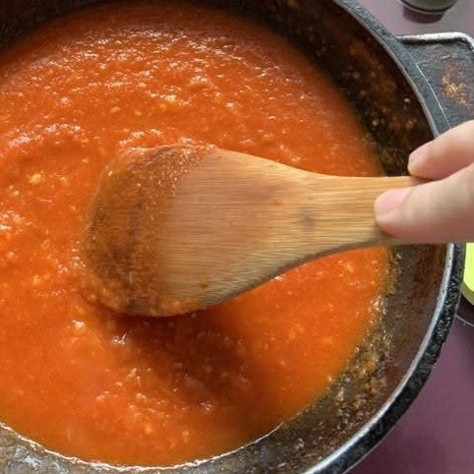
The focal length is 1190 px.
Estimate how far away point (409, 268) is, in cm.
51.0
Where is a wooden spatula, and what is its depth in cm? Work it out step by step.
Pixel: (216, 225)
Edges: (84, 243), (417, 181)
Size in pixels = √((417 − 84)² + (243 − 181)²) = 339 px
Actual size ≈ 13.4 cm
Distance = focal length × actual size / size in pixels = 1190 × 13.4 / 339 = 47.0 cm
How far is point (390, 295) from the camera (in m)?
0.514
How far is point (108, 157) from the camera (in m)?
0.535
